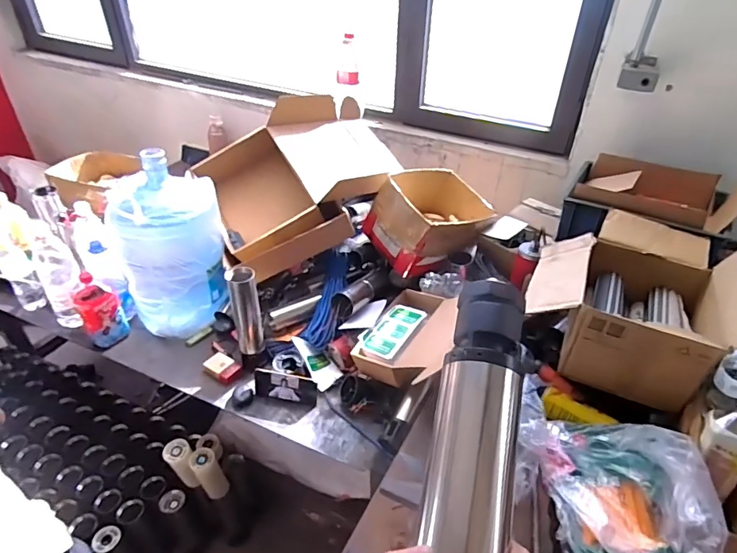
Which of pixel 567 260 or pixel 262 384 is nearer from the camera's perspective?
pixel 567 260

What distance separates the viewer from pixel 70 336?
150.2 centimetres

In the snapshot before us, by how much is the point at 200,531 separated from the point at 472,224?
4.143ft

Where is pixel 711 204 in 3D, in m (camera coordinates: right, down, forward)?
(0.979, -0.205, 1.284)

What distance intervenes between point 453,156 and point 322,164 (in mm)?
547

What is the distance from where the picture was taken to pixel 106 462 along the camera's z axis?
1452 mm

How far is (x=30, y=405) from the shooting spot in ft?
5.216

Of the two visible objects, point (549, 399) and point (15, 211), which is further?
point (15, 211)

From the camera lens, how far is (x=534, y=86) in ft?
5.380

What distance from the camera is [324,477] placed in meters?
1.464

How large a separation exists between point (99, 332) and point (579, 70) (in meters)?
1.623

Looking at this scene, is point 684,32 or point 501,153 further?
point 501,153

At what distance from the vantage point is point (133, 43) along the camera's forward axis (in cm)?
233.7

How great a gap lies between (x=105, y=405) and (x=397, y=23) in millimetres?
1643

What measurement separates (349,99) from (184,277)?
0.855 meters

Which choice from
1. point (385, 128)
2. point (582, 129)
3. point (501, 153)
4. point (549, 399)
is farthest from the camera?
point (385, 128)

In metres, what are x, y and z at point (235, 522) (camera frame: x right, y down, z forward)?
(-0.412, 0.770, 1.512)

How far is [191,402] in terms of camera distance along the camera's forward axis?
1918 millimetres

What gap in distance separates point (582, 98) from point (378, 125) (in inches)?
30.09

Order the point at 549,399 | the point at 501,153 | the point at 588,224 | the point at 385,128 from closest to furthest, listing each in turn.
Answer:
the point at 549,399 < the point at 588,224 < the point at 501,153 < the point at 385,128

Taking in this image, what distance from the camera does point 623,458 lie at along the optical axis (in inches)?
33.73

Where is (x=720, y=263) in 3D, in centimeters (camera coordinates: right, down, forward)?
(78.8, -2.9, 100.7)

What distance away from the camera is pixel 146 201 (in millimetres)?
1275
